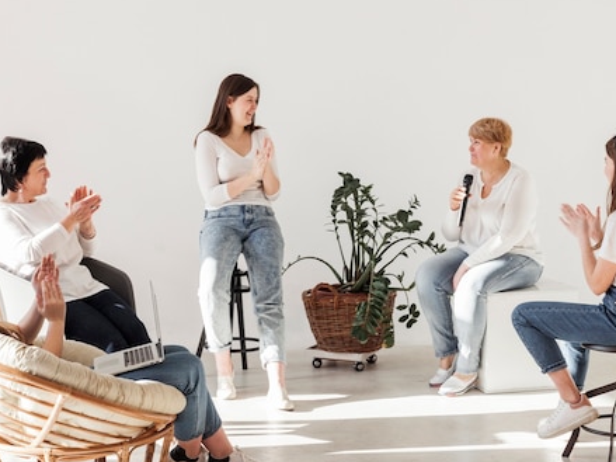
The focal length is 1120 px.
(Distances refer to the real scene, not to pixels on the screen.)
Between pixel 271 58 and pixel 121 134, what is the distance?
1.04 meters

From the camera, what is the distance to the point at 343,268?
697cm

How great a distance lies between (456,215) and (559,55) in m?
1.86

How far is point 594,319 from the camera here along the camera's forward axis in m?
4.42

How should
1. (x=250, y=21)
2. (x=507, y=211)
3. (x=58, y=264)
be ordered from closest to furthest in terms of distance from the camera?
(x=58, y=264) < (x=507, y=211) < (x=250, y=21)

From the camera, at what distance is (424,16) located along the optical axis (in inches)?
280

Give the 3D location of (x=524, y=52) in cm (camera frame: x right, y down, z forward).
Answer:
(138, -114, 722)

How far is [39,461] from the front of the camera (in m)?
3.93

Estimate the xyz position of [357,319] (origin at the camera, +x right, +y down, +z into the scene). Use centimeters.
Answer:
(26, 47, 603)

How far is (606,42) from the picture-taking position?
730 centimetres

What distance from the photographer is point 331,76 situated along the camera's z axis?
7.05 metres

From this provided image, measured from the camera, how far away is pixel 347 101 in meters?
7.08

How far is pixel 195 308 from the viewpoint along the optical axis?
7066 millimetres

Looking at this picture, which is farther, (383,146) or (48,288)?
(383,146)

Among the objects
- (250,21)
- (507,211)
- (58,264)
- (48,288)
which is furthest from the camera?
(250,21)

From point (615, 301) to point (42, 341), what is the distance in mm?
2218

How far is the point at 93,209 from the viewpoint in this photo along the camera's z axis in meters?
4.90

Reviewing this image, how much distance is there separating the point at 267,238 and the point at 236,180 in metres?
0.34

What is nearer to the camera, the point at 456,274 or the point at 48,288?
the point at 48,288

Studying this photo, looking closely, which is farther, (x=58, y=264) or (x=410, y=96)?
(x=410, y=96)

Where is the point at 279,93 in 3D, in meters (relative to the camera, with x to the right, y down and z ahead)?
(-0.18, -0.86, 7.01)

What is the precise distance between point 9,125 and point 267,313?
226 centimetres

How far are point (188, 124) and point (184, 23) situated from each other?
2.03 feet
